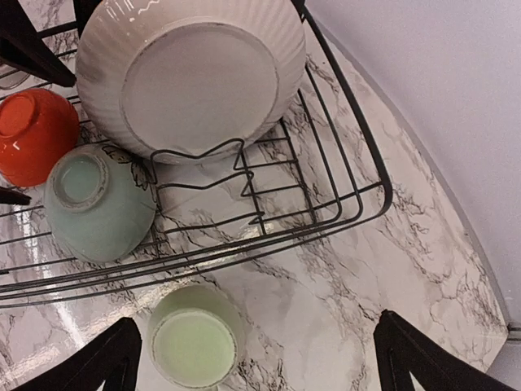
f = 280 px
Input: If the image were displayed upside down on a monitor, which of the orange cup seen at (38, 120) or the pale blue-green cup seen at (100, 191) would a viewer see further up the screen?
Output: the pale blue-green cup
Input: To drag the orange cup seen at (38, 120) away from the centre of the photo, which way should it be pulled, left or right?
Output: left
Input: Is it true that the orange cup seen at (38, 120) is anywhere but the left half of the image?
Output: no
